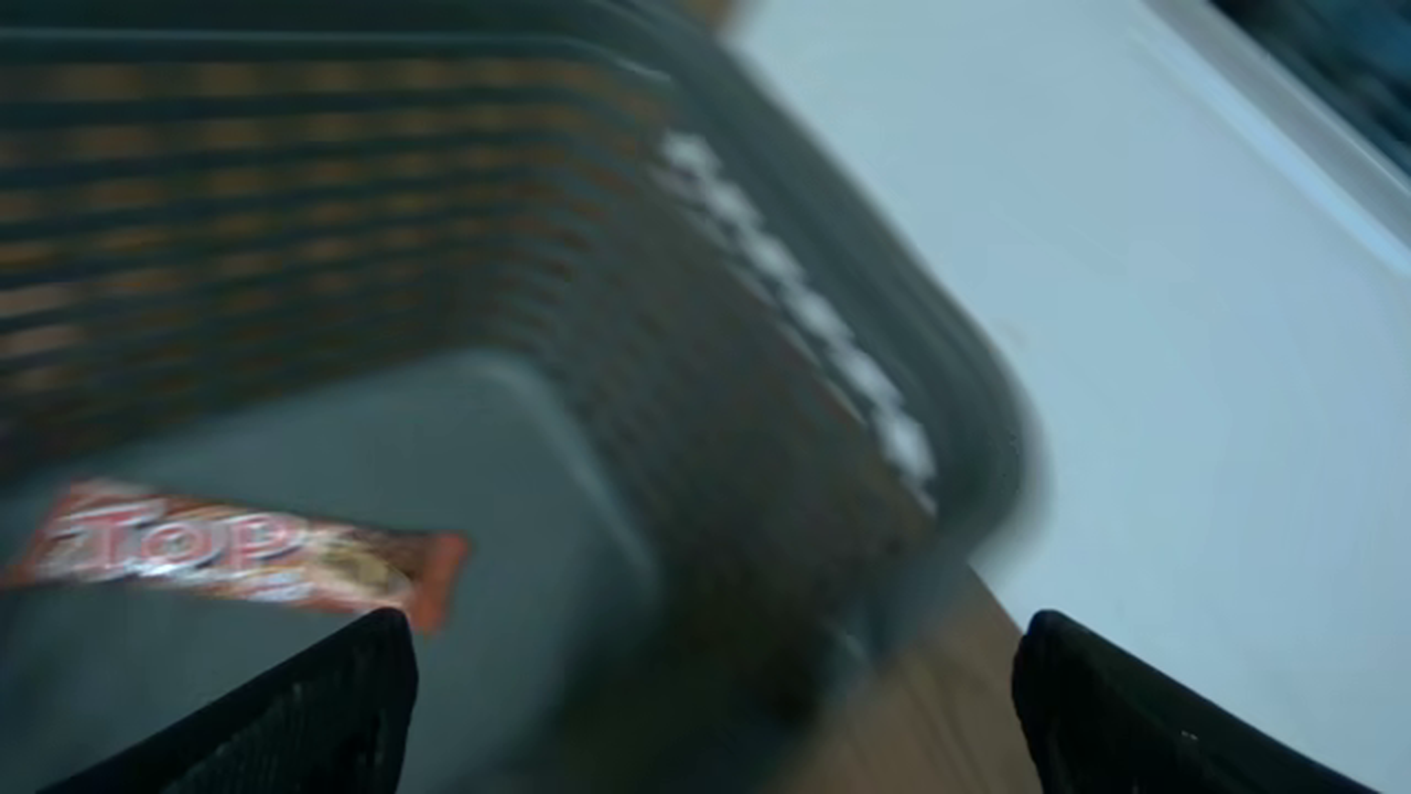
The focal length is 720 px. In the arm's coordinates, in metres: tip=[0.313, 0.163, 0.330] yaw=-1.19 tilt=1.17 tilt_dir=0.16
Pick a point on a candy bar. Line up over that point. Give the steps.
Candy bar: at (124, 530)
Where the gripper would land: below the picture
Offset right in the picture ≈ -0.146 m
Offset up in the picture ≈ 0.116 m
Picture right, in the arm's axes = (cos(yaw), sin(yaw)) = (cos(-1.19), sin(-1.19)) = (0.372, -0.928)
Picture up, in the arm's axes = (-sin(yaw), cos(yaw)) = (0.928, 0.372)
Move = offset right × picture right + offset up × picture up = -0.146 × (0.372, -0.928) + 0.116 × (0.928, 0.372) = (0.053, 0.179) m
Goal = tip + move = (0.313, 0.163) + (0.053, 0.179) = (0.366, 0.342) m
Distance to move = √(0.053² + 0.179²) = 0.187 m
Lined up already (within 0.02 m)? 0.187 ≥ 0.02, so no
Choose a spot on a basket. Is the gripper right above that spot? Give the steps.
Basket: at (453, 276)
Where the gripper would land: below the picture
Offset right in the picture ≈ -0.047 m
Offset up in the picture ≈ 0.263 m
Picture right, in the arm's axes = (cos(yaw), sin(yaw)) = (cos(-1.19), sin(-1.19)) = (0.372, -0.928)
Picture up, in the arm's axes = (-sin(yaw), cos(yaw)) = (0.928, 0.372)
Move = offset right × picture right + offset up × picture up = -0.047 × (0.372, -0.928) + 0.263 × (0.928, 0.372) = (0.227, 0.141) m
Goal = tip + move = (0.313, 0.163) + (0.227, 0.141) = (0.540, 0.304) m
Distance to move = √(0.227² + 0.141²) = 0.267 m
Lined up (within 0.02 m)? 0.267 ≥ 0.02, so no
